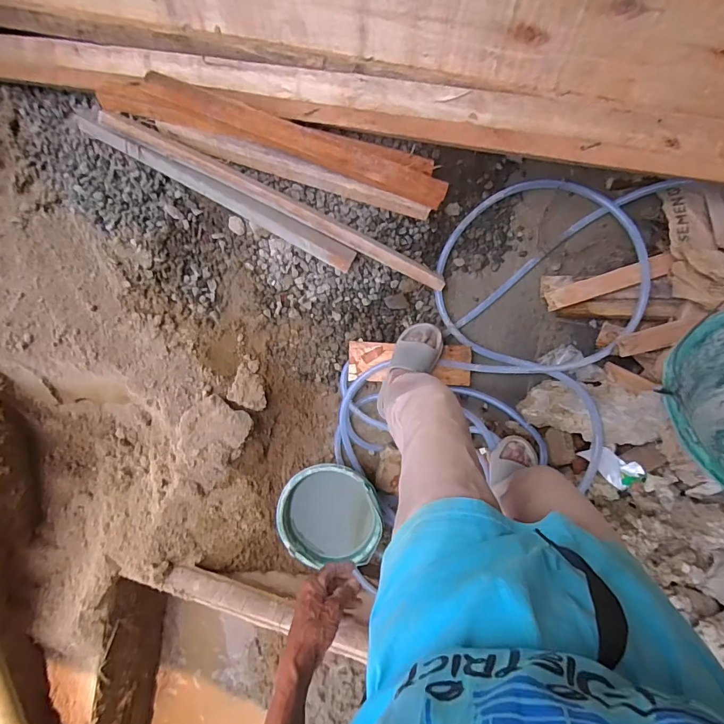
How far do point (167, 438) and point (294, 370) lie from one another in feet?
1.214

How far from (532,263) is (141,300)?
1030 mm

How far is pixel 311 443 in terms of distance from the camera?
1.236m

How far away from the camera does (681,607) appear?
2.674 feet

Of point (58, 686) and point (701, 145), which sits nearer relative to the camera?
point (701, 145)

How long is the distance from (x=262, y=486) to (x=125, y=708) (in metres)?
0.769

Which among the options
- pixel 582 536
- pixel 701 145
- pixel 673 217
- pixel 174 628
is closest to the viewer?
pixel 582 536

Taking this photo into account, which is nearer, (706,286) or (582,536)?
(582,536)

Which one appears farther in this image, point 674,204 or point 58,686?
point 58,686

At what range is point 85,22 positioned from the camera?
100.4 cm

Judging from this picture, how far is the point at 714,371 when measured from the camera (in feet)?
2.014

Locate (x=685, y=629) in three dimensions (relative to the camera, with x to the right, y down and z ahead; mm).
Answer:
(284, 235, 363)

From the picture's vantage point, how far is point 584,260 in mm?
1094

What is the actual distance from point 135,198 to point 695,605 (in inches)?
60.55

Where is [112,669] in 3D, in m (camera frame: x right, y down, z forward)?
(-0.674, 0.830, 1.117)

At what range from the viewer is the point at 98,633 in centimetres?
104.9

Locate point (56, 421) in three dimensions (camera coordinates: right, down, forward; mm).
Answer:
(-810, 158, 1095)

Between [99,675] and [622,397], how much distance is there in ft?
4.942

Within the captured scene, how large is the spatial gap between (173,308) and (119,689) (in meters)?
1.092

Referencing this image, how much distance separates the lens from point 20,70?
109.6cm

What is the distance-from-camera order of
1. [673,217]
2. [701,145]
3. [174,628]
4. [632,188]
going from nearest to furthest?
[701,145] < [673,217] < [632,188] < [174,628]

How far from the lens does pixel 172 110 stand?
94.9cm

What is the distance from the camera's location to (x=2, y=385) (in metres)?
0.976
